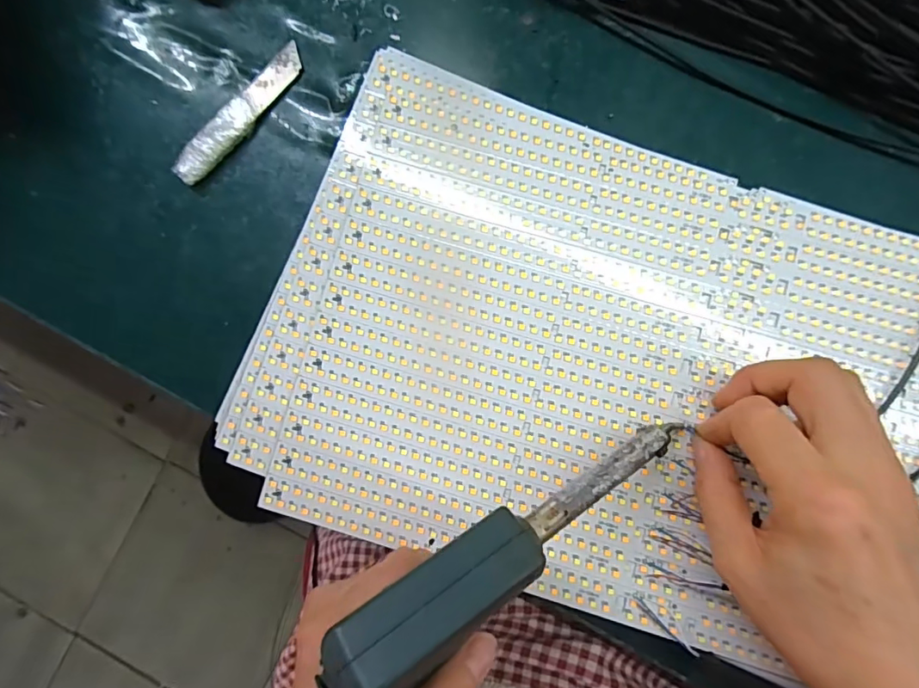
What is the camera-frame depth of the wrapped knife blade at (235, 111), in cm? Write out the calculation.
Opposite edges: (299, 56), (178, 177)
Physical span across the view ≈ 10.4 cm
Apparent span = √((299 − 178)² + (177 − 56)²) = 171 px
Focal length ≈ 490 px
Depth = focal length × physical span / apparent span = 490 × 10.4 / 171 = 29.8 cm
